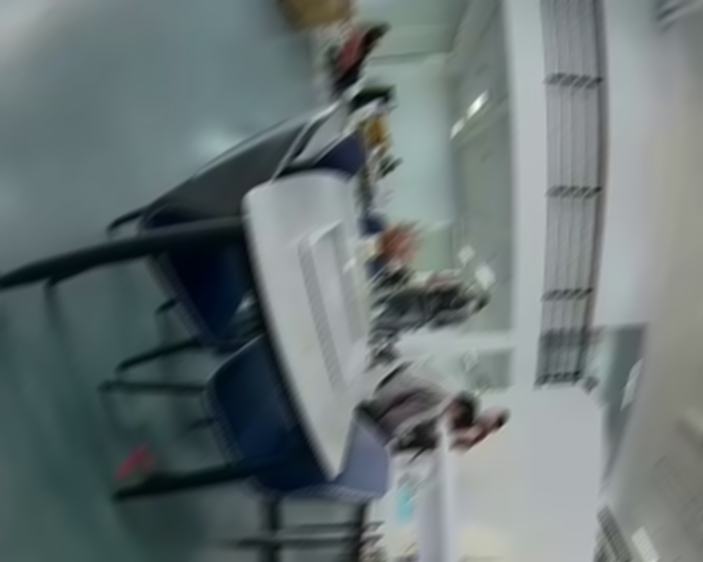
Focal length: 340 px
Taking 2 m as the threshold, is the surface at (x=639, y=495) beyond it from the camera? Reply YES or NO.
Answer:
YES
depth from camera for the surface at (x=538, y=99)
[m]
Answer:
approximately 3.91 m
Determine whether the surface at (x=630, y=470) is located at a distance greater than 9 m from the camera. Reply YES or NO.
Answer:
NO
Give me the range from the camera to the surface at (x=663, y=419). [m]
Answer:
approximately 4.10 m
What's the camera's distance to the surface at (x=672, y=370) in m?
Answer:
approximately 3.96 m
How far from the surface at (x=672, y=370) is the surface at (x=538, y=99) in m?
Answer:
approximately 4.71 m
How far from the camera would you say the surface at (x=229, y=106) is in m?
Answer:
approximately 2.13 m
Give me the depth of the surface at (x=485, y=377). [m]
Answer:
approximately 5.29 m
